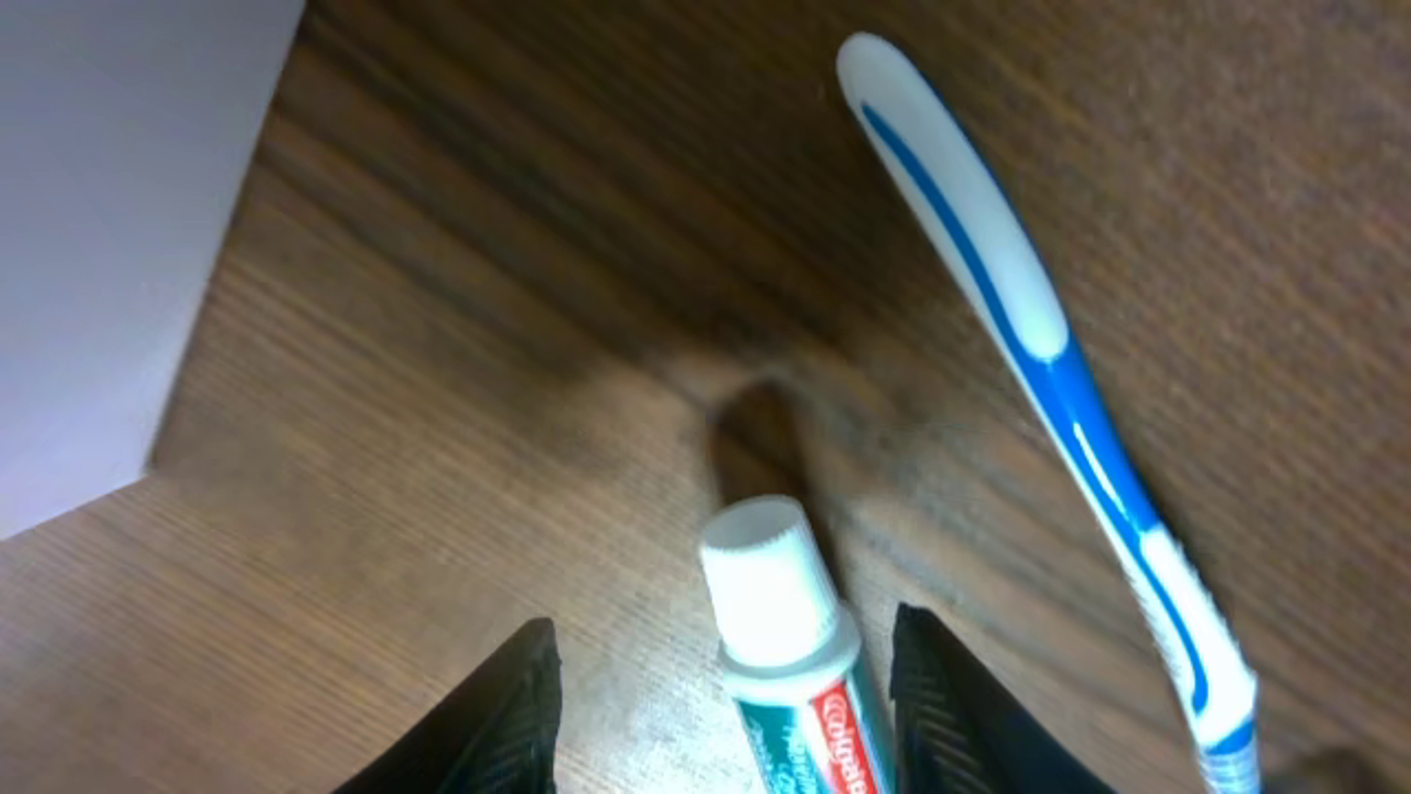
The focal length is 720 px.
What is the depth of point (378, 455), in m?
0.117
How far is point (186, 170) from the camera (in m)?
0.096
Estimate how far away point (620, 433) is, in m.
0.114
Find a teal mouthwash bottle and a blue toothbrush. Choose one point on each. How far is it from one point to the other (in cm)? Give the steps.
Teal mouthwash bottle: pixel (790, 640), depth ≈ 10.0 cm
Blue toothbrush: pixel (933, 164), depth ≈ 9.7 cm
Gap across the image ≈ 6.9 cm
Depth gap = 10.0 - 9.7 = 0.3 cm
Straight-line distance = √(gap across the image² + depth gap²) = √(6.9² + 0.3²) = 6.9 cm
